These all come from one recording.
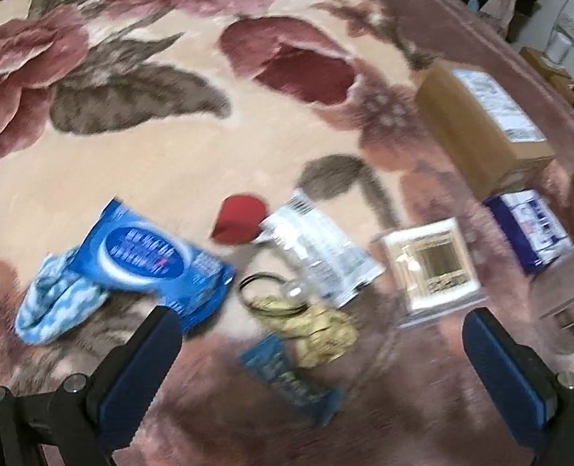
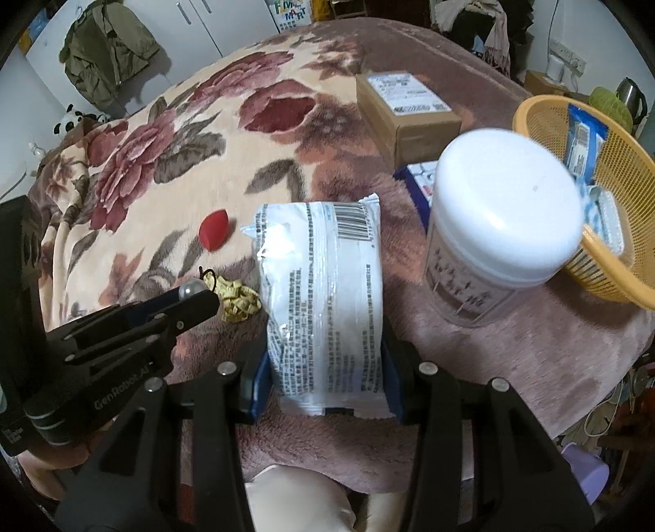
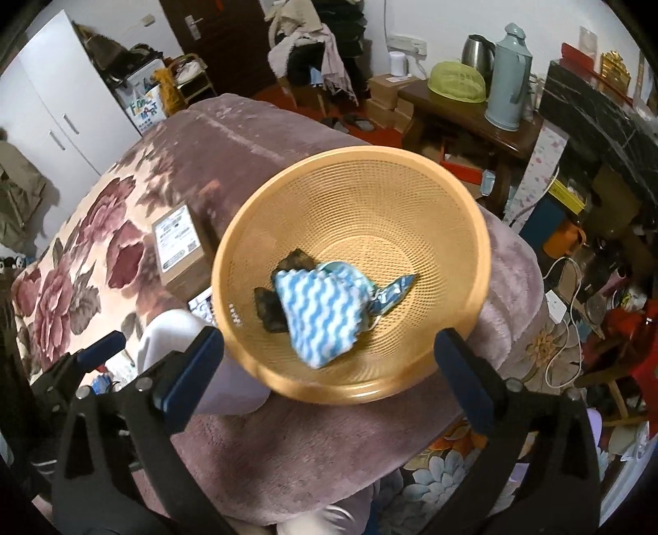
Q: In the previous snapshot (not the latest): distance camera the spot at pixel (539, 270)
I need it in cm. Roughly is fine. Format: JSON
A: {"answer_cm": 9}
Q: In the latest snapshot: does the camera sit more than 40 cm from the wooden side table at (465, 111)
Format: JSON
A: {"answer": true}
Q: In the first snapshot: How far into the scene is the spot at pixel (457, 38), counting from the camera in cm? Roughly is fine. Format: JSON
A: {"answer_cm": 49}
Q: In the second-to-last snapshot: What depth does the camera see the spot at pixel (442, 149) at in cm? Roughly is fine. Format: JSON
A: {"answer_cm": 26}
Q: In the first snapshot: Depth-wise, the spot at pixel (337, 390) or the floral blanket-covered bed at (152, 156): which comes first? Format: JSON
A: {"answer": "spot at pixel (337, 390)"}
